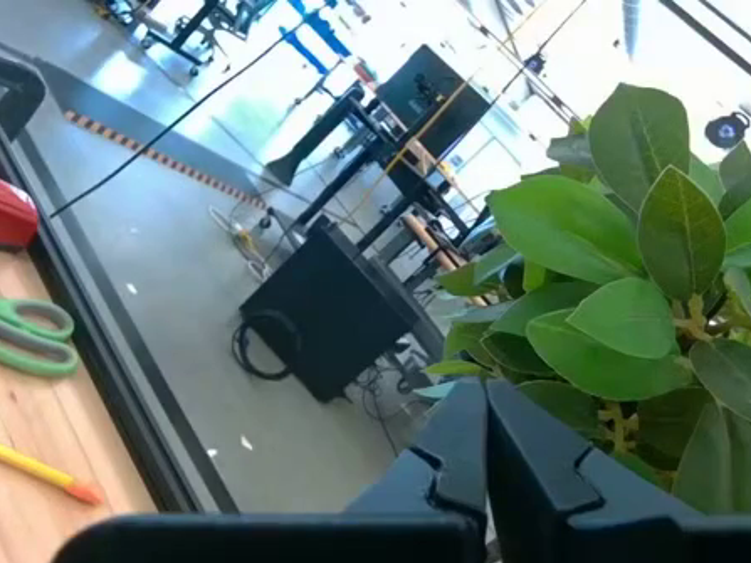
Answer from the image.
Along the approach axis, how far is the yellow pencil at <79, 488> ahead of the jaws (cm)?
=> 19.8
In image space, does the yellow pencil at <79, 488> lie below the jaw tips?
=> yes
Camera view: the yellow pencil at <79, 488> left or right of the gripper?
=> left
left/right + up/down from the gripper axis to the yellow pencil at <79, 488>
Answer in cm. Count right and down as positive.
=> -24.8, 18.5
